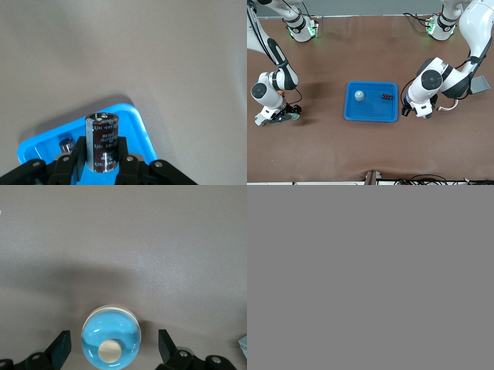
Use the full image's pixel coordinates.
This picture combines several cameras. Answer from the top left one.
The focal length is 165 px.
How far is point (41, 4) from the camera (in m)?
0.297
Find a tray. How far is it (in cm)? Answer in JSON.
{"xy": [138, 124], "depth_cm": 31.8}
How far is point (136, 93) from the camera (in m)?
0.335
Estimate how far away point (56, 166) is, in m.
0.108
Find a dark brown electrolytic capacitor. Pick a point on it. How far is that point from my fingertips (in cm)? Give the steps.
Where the fingertips would meet: at (101, 151), depth ~ 16.4 cm
Dark brown electrolytic capacitor: at (101, 132), depth ~ 13.5 cm
Forward = object depth - fingertip depth = 13.5 - 16.4 = -2.9 cm
Right of the fingertips ~ 0.1 cm
Down from the fingertips ~ -2.7 cm
Straight-line distance = sqrt(forward**2 + right**2 + down**2) = sqrt((-2.9)**2 + 0.1**2 + (-2.7)**2) = 4.0 cm
